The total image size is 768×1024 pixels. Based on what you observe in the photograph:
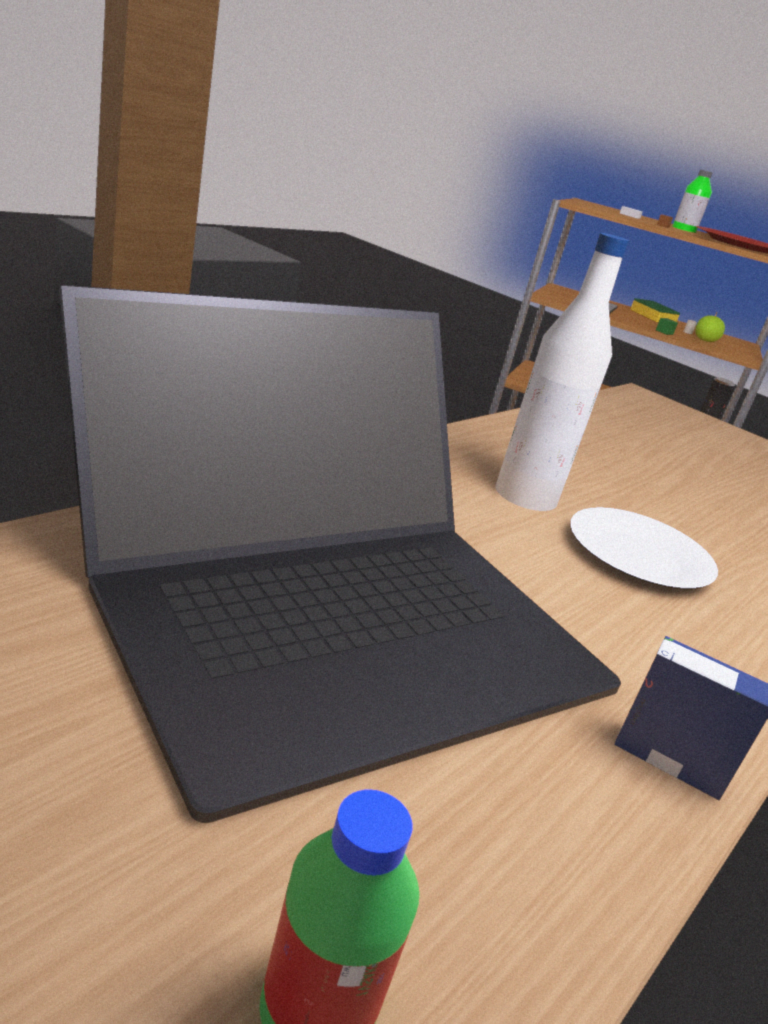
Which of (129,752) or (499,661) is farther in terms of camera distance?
(499,661)

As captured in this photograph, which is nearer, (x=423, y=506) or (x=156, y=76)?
(x=423, y=506)

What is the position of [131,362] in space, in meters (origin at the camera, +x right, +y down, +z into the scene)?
(-0.197, -0.117, 0.614)

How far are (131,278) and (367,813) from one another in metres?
2.022

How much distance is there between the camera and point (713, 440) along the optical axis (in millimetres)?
1304

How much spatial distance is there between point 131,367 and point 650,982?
1127 mm

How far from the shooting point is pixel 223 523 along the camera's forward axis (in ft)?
2.144

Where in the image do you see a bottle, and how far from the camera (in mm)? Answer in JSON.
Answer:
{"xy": [562, 388], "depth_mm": 838}

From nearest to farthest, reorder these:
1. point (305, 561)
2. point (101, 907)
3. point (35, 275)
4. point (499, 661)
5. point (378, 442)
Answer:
point (101, 907), point (499, 661), point (305, 561), point (378, 442), point (35, 275)

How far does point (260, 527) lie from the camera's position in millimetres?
672

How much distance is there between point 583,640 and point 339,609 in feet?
0.727

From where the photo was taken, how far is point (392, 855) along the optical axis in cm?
29.8

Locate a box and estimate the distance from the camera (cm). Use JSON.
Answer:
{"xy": [695, 717], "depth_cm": 53.5}

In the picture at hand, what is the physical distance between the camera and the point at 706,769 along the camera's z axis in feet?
1.781

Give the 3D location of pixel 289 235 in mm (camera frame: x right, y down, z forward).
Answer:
(-705, -2063, 5861)

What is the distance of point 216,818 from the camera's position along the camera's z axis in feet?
1.438

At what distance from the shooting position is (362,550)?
0.715 metres

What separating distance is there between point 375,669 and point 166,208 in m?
1.828

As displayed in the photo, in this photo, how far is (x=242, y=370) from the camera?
26.19 inches
